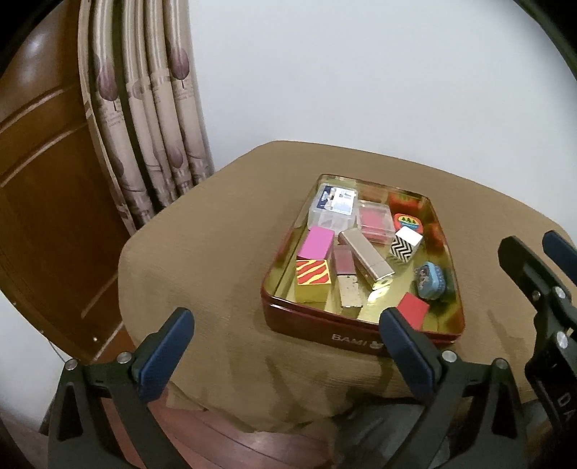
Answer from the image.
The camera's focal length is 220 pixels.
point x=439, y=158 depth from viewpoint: 50.6 cm
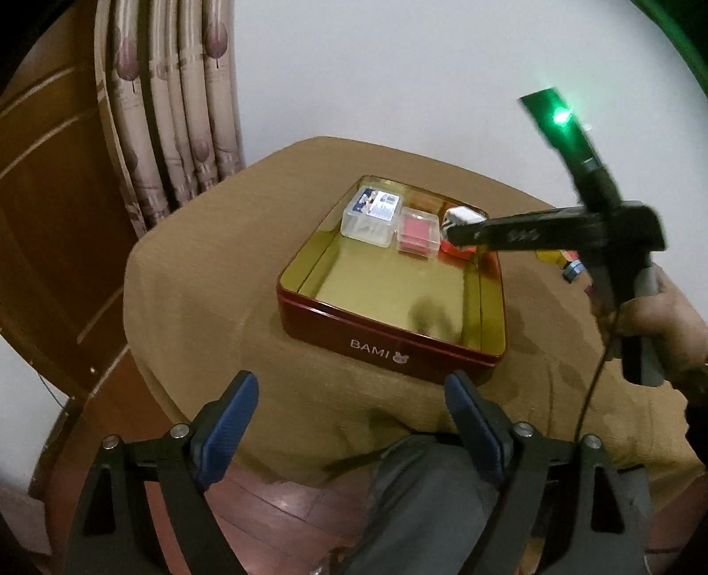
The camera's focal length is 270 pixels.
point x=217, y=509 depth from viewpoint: 50.7 cm
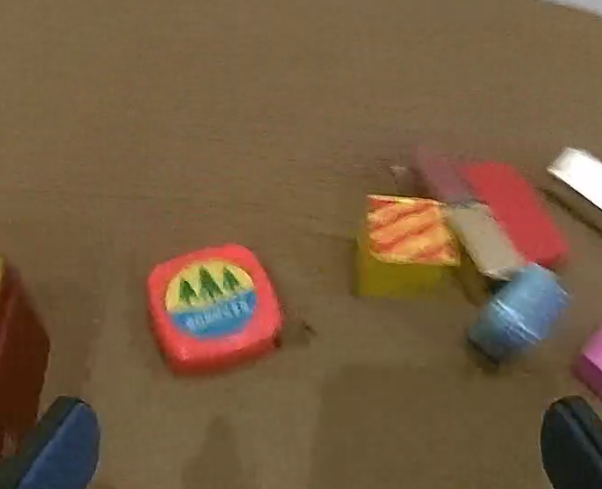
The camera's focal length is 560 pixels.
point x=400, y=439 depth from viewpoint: 19.3 cm
